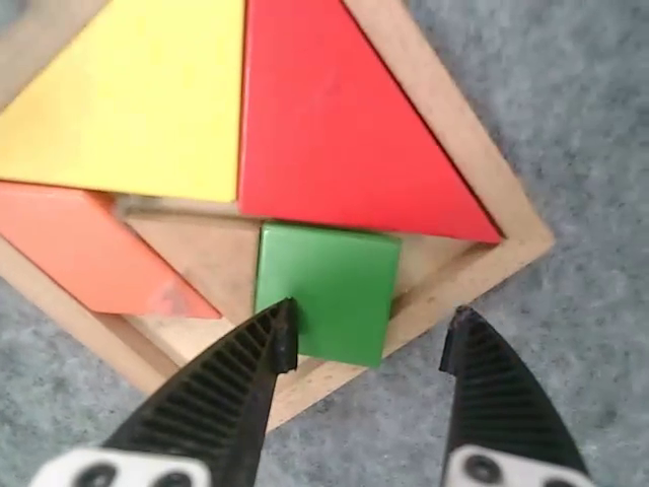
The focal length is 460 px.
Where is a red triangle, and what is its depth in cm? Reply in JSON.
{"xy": [335, 132], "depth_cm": 11.1}
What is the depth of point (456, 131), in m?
0.114
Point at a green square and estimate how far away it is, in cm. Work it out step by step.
Pixel: (329, 288)
Edge pixels: (256, 285), (390, 302)
Size in the image = √((390 − 256)² + (302 − 285)²) = 135 px
True size ≈ 3.7 cm
Depth = focal length × true size / size in the image = 460 × 3.7 / 135 = 12.6 cm
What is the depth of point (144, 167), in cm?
11.4
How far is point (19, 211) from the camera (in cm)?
12.0
